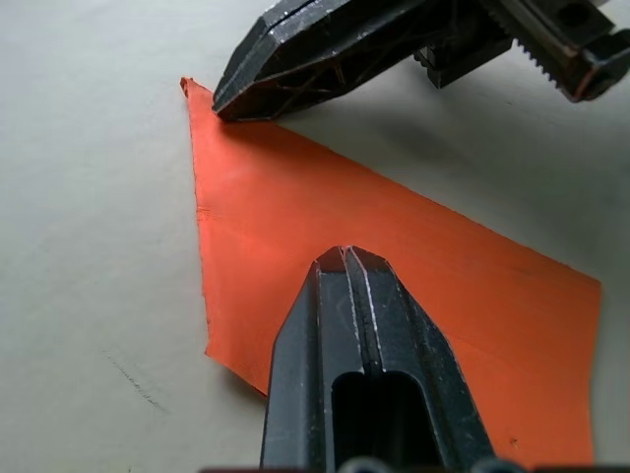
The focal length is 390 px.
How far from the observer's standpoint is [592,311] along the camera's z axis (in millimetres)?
104

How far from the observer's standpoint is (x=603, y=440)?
0.089 metres

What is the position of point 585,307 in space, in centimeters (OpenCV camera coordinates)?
(7.4, 2.0, 10.4)

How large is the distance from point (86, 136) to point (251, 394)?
9.6 cm

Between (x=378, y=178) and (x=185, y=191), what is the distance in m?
0.058

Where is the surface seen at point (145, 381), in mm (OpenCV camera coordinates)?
(-39, 33, 87)

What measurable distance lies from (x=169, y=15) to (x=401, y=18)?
0.349 ft

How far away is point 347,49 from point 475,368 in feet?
0.286

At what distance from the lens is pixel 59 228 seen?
4.16 inches

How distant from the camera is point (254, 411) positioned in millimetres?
86

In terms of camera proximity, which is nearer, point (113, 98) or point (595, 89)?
point (595, 89)

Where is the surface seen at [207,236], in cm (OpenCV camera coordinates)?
(-2.9, 0.0, 10.3)

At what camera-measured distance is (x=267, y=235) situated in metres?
0.103

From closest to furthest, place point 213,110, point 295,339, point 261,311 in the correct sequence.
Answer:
1. point 295,339
2. point 261,311
3. point 213,110

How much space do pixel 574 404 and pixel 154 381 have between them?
0.317ft

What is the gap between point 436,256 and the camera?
0.349 ft

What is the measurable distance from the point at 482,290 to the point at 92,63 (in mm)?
153

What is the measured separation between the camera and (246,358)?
87 mm

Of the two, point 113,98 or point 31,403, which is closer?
point 31,403

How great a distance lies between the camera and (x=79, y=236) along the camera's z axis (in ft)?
0.344

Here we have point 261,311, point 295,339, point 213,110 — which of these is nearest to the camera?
point 295,339

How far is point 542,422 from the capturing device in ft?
0.280

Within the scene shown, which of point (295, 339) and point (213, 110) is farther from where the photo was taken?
point (213, 110)
